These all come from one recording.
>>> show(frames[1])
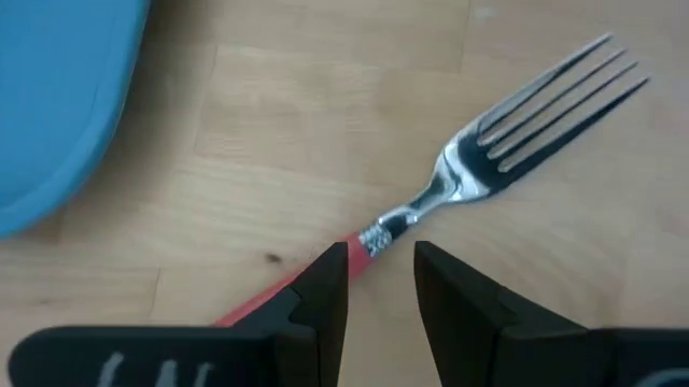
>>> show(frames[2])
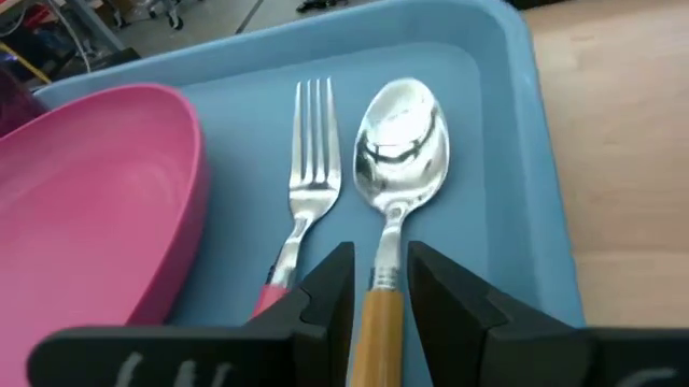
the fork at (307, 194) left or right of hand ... Left.
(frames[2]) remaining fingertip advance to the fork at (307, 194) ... 5.0 centimetres.
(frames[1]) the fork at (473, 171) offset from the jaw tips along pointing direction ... 2.6 centimetres.
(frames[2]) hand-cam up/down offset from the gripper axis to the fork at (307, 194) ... Up 0.2 centimetres.
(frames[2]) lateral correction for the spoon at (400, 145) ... Right.
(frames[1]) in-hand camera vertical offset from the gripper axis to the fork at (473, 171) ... Up 2.0 centimetres.
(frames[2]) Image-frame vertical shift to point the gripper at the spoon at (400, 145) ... Up.
